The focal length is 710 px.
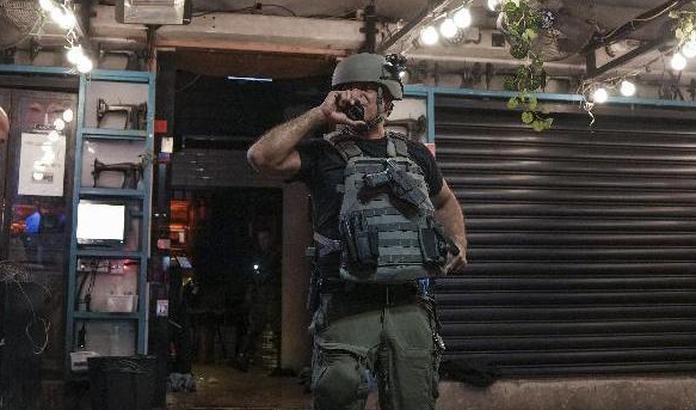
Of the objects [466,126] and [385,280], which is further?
[466,126]

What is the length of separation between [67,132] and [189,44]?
1.71m

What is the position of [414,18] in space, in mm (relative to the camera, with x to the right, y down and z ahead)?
(644, -1842, 7280)

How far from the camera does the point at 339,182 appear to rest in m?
3.54

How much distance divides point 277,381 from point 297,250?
204cm

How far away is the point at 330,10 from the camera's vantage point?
8617 mm

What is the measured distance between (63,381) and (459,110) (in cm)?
558

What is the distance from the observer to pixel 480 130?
9.03 metres

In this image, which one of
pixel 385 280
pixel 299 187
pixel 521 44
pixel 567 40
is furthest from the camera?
pixel 299 187

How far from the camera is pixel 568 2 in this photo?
754 centimetres

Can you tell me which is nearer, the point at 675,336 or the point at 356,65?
the point at 356,65

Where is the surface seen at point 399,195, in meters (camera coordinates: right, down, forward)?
(0.23, -0.04, 3.39)

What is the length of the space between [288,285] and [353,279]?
7.95m

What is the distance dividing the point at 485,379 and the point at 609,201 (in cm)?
291

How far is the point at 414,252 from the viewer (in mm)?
3310

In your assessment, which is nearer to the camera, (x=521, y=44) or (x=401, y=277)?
(x=401, y=277)

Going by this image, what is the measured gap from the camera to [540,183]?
9.10 m

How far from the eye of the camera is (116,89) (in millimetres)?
8073

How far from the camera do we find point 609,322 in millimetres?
9076

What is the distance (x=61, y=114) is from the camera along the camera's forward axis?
26.0ft

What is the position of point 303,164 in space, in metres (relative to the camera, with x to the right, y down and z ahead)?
(-0.23, -0.20, 3.56)

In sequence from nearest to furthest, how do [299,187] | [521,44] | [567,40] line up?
[521,44] → [567,40] → [299,187]

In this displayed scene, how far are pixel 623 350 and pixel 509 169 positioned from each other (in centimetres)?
266
